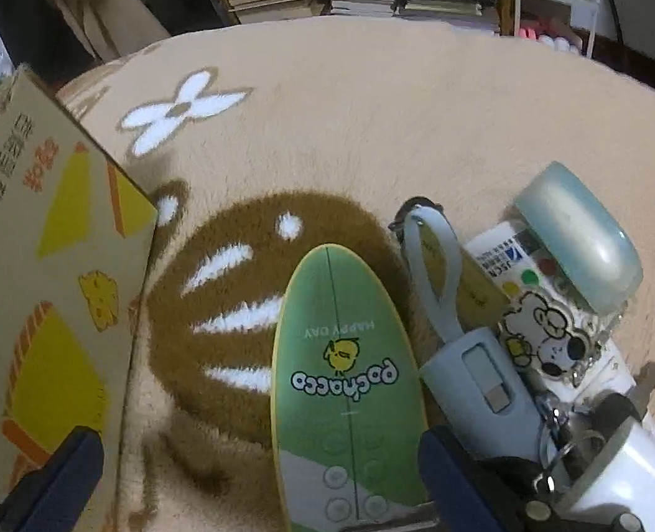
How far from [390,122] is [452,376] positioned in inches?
5.56

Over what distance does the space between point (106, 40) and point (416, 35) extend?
0.930 m

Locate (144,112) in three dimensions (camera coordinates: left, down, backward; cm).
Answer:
(13.6, -12.6, -26.0)

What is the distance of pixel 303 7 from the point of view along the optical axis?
2.592 feet

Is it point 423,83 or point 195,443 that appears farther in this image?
point 423,83

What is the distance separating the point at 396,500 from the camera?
11.2 centimetres

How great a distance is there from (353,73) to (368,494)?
23.3 cm

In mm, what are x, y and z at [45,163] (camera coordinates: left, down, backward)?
(100, -42, -110)

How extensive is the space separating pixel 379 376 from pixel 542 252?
0.264ft

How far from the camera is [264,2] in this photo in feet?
2.567

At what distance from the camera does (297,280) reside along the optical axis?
0.157 meters

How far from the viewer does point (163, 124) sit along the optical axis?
241 millimetres

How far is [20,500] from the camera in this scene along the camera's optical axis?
5.1 cm

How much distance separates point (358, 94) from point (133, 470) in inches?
9.15

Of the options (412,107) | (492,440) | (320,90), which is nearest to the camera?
(492,440)

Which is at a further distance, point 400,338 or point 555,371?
point 400,338

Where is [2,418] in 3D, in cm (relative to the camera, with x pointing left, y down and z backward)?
(9.9, 4.4, -7.9)

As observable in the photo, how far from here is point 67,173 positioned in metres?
0.123

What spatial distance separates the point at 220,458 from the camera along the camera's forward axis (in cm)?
13.2

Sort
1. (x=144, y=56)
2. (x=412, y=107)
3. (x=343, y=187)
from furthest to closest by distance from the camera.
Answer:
(x=144, y=56), (x=412, y=107), (x=343, y=187)

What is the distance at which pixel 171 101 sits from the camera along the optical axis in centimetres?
25.7

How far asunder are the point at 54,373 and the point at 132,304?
58mm
